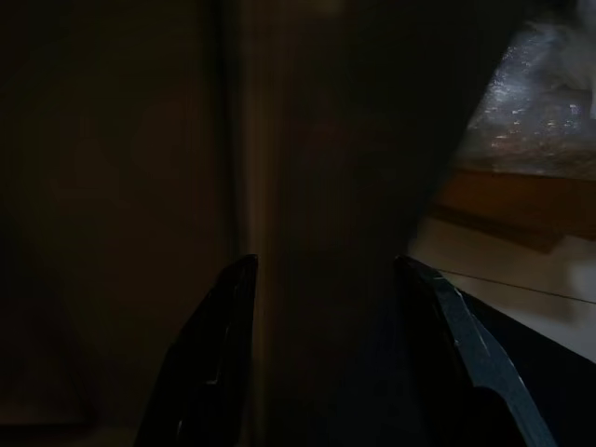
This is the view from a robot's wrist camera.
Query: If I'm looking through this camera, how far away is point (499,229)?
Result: around 0.914 m
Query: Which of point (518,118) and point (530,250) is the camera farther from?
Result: point (530,250)
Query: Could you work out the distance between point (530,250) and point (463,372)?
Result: around 1.005 m
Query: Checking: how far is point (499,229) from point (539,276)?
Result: around 0.140 m
